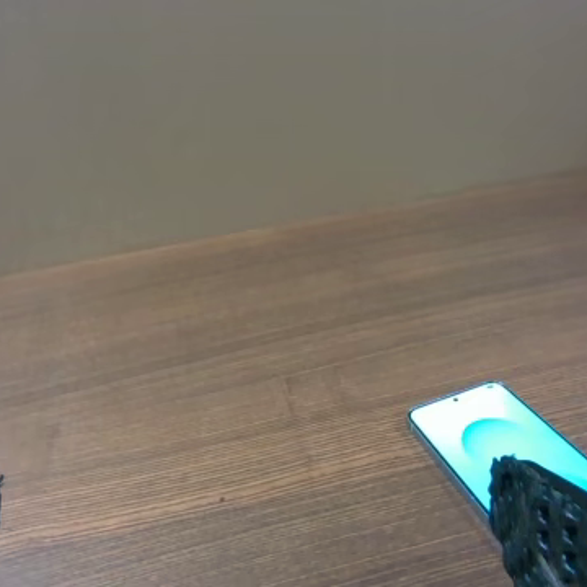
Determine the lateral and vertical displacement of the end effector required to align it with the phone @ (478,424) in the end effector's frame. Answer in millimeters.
The gripper should go 134 millimeters to the right and 138 millimeters down.

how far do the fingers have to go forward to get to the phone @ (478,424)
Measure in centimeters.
The phone @ (478,424): 18 centimeters.

